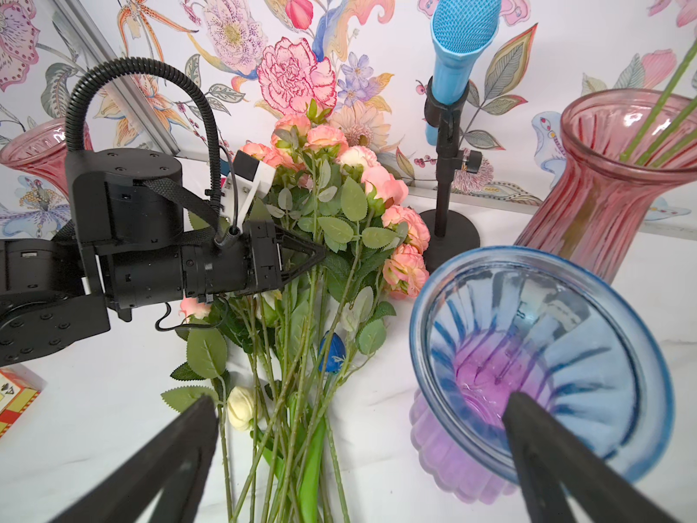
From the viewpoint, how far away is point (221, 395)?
34.8cm

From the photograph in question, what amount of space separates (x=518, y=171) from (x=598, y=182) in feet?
0.842

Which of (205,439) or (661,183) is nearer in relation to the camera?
(205,439)

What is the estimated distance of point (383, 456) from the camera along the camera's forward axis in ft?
0.990

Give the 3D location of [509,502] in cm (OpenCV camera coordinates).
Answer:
(14.6, 20.1, 26.5)

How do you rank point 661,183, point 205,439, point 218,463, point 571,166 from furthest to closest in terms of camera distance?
point 218,463
point 571,166
point 661,183
point 205,439

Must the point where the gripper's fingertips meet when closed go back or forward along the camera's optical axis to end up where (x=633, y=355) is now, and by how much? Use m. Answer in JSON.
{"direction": "forward", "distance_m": 0.023}

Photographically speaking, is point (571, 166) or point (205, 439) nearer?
point (205, 439)

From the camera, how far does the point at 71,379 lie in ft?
1.400

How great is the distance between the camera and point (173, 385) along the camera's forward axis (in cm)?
39.2

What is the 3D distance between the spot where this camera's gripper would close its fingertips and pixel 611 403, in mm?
109

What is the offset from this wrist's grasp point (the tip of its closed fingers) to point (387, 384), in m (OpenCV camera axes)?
(0.041, 0.083, 0.240)

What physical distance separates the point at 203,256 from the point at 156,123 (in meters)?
0.637

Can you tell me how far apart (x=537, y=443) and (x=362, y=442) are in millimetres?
267

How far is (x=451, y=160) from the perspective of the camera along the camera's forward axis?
313mm

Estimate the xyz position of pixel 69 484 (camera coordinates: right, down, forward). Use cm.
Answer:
(-31.3, 23.3, 34.9)

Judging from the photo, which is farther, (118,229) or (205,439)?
(118,229)

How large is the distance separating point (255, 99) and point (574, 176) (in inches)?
20.58

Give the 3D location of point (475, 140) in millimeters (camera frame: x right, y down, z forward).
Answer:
(190, -170, 424)

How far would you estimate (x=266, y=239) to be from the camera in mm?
290

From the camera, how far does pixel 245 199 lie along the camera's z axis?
31.3 centimetres

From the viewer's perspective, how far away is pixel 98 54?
0.595 m

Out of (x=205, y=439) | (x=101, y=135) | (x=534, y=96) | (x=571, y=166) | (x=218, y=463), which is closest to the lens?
(x=205, y=439)

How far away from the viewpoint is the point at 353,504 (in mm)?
286

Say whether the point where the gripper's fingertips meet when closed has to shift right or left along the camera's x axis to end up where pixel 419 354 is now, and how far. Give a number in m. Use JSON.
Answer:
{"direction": "right", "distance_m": 0.029}

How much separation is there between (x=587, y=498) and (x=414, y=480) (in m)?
0.267
